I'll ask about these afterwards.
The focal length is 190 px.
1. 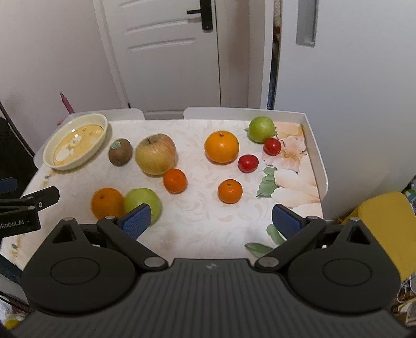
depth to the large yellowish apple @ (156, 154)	12 inches
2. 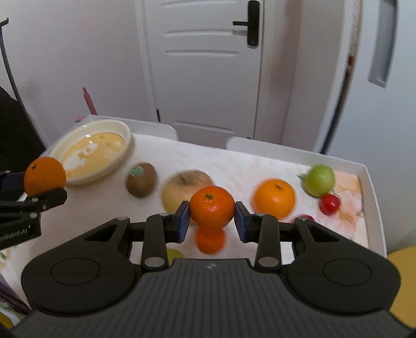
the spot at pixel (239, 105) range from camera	49 inches
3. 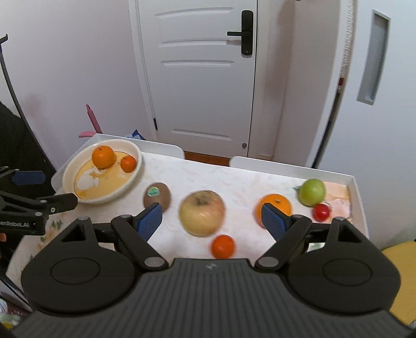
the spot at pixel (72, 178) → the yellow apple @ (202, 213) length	13 inches
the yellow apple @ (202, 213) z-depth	11 inches
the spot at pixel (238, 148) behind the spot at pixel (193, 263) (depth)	57 inches
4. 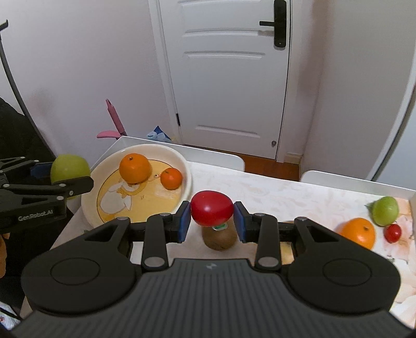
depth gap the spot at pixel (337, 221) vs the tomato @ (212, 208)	5 inches
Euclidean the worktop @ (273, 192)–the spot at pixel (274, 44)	36 inches
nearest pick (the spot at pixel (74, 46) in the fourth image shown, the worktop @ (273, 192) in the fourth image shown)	the worktop @ (273, 192) in the fourth image shown
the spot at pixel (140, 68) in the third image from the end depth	48 inches
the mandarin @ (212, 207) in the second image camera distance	5 inches
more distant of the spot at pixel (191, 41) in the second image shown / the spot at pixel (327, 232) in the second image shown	the spot at pixel (191, 41) in the second image shown
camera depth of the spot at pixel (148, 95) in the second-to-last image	55 inches
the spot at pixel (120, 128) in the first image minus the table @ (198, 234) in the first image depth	8 inches
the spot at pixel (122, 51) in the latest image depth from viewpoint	33 inches
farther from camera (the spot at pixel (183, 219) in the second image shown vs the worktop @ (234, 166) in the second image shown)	the worktop @ (234, 166) in the second image shown
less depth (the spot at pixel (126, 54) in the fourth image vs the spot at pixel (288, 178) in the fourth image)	the spot at pixel (126, 54) in the fourth image
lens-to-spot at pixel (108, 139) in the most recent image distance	36 inches
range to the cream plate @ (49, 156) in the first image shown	15 inches
